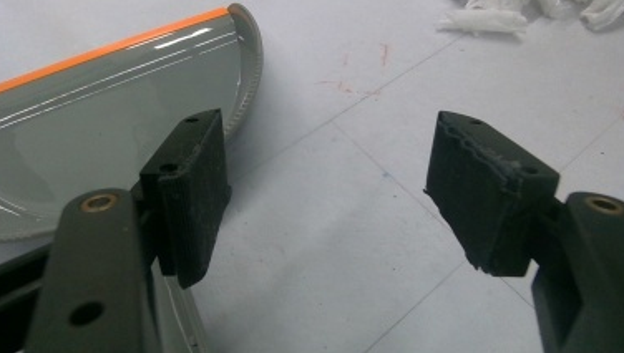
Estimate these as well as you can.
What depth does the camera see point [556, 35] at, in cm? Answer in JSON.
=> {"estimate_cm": 21.4}
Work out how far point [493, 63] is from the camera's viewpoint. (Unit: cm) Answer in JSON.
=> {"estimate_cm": 20.6}
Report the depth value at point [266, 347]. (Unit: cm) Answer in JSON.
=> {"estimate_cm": 13.4}
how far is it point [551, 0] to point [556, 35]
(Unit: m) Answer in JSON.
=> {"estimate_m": 0.032}
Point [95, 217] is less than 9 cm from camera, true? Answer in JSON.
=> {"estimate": true}
